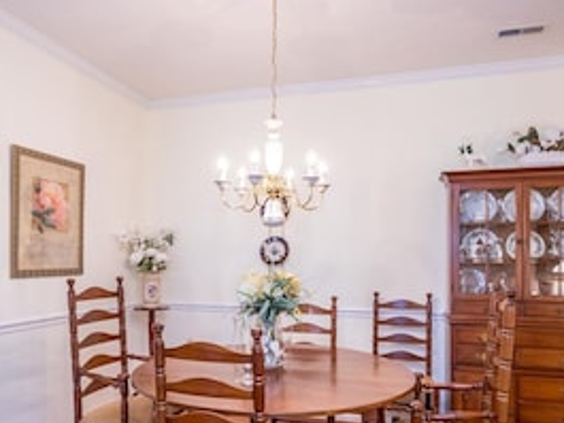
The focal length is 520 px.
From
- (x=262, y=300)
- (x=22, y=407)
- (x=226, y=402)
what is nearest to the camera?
(x=226, y=402)

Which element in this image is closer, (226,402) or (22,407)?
(226,402)

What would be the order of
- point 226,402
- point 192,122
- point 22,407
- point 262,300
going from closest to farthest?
point 226,402 → point 262,300 → point 22,407 → point 192,122

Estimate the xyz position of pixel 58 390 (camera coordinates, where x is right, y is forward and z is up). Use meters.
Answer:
(-1.55, 3.44, -1.25)

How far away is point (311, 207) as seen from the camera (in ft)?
14.2

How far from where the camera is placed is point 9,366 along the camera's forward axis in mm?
3037

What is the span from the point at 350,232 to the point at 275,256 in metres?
0.64

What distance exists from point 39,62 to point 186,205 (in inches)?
64.2

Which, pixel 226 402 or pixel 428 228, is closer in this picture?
pixel 226 402

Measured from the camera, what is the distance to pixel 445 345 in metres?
3.83

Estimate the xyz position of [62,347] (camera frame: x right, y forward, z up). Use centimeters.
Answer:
(-152, 348, -96)

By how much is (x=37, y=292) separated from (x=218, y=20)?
206cm

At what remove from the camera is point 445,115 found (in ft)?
13.4

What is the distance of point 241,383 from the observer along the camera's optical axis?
232cm

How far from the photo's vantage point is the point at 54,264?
3.43 meters

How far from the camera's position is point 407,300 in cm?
384

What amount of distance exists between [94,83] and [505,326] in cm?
330

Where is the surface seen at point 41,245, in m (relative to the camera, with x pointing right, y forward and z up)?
(-1.57, 3.33, -0.24)

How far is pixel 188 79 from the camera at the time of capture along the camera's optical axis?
13.9 ft

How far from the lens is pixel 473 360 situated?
3454 mm

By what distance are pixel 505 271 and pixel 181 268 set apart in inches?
103

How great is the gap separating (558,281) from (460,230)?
2.33ft

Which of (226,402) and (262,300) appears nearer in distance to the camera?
(226,402)
